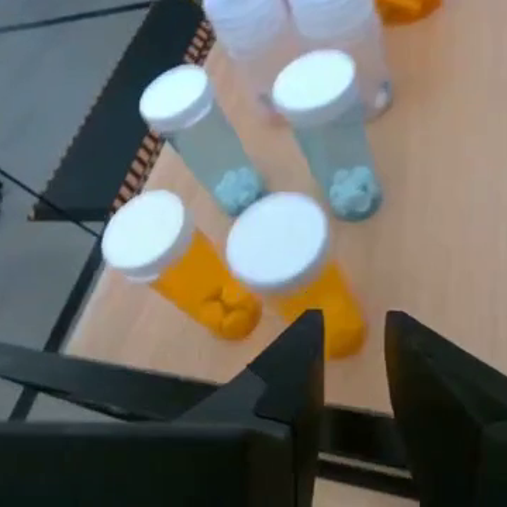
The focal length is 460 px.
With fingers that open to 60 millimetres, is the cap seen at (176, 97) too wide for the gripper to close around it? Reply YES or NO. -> NO
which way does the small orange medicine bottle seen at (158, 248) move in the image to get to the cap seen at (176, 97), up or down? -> up
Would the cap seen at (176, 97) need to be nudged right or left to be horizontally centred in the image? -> right
